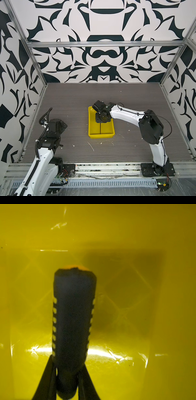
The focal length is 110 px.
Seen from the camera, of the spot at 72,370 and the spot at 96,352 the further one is the spot at 96,352.
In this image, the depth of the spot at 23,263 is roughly 97 millimeters.
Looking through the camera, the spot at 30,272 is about 99 millimeters away.
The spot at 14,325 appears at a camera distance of 110 millimeters.
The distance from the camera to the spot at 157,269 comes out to 108 millimeters.
